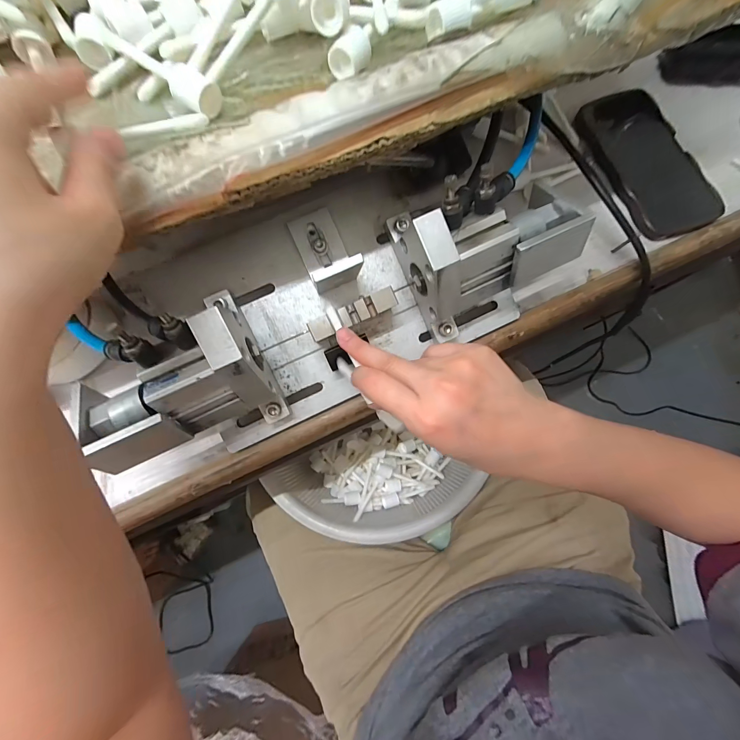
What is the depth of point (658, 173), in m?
0.340
